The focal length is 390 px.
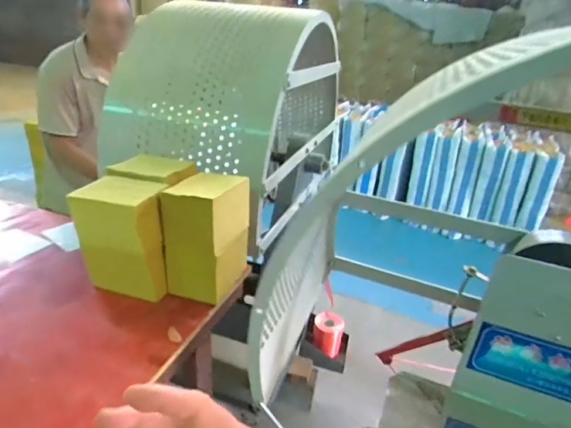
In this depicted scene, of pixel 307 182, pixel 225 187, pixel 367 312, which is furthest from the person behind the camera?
pixel 367 312

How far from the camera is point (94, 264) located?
794 mm

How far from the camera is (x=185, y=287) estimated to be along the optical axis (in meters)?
0.804

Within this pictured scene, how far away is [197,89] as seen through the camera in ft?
3.147

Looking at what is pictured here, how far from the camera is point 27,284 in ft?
2.742

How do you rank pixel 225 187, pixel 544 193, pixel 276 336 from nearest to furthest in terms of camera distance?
1. pixel 276 336
2. pixel 225 187
3. pixel 544 193

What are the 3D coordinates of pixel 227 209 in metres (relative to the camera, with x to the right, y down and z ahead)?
(-0.115, -0.009, 0.775)

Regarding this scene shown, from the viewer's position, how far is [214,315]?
2.640 ft

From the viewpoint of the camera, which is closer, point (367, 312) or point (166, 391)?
point (166, 391)

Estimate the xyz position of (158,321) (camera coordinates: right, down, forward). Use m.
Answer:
(-0.241, 0.203, 0.746)

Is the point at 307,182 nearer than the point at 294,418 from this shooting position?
Yes

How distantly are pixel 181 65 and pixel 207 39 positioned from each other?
0.311ft

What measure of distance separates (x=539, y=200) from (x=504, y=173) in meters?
0.292

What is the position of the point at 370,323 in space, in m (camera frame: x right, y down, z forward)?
(0.432, 0.557, 2.003)

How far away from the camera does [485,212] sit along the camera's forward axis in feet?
8.529

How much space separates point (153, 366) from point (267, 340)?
0.194 metres

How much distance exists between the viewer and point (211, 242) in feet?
2.486

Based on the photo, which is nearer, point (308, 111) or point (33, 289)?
point (33, 289)

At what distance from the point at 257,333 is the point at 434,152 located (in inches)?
98.27

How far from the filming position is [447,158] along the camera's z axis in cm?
270.9

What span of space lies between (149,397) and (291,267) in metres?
0.512

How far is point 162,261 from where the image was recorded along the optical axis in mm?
802
